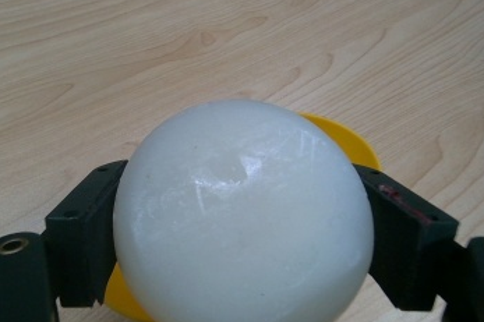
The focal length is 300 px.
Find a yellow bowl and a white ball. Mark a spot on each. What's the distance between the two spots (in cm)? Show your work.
Yellow bowl: at (120, 300), depth ≈ 9.1 cm
White ball: at (243, 215), depth ≈ 6.8 cm
Gap across the image ≈ 4.5 cm
Depth gap = 9.1 - 6.8 = 2.3 cm
Straight-line distance = √(gap across the image² + depth gap²) = √(4.5² + 2.3²) = 5.1 cm
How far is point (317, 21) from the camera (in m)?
0.254
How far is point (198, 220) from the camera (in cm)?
6.8
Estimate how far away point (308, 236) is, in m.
0.067
